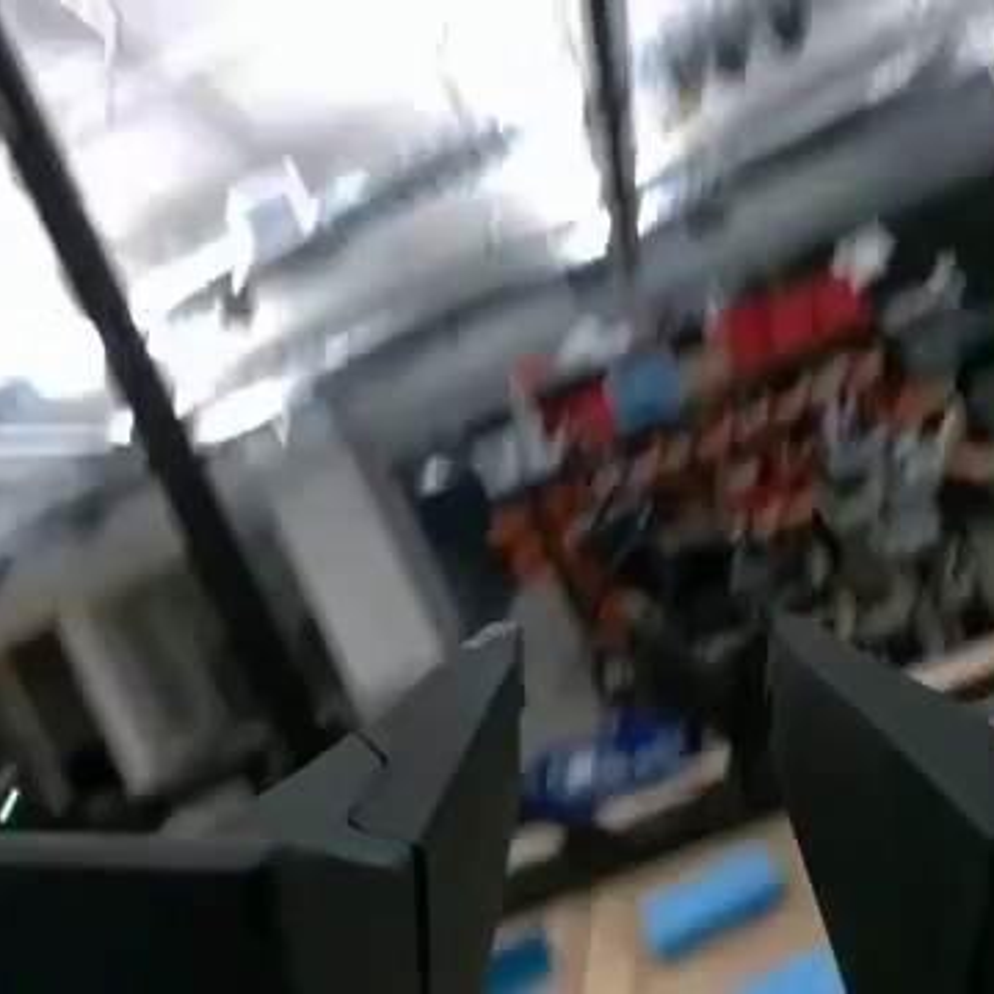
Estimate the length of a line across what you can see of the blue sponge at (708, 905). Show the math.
Physical span ≈ 11.1 cm
Endpoints: (645, 934), (786, 871)
Span in pixels = √((786 - 645)² + (934 - 871)²) = 154 px
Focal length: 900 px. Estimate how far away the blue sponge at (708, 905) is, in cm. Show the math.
Distance from the camera = focal length · physical span / span in pixels = 900 · 11.1 / 154 = 64.9 cm
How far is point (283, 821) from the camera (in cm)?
6.1
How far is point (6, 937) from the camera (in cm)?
3.5
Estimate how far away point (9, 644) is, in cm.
435.4
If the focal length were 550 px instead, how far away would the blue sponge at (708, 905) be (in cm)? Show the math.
Distance from the camera = focal length · physical span / span in pixels = 550 · 11.1 / 154 = 39.6 cm
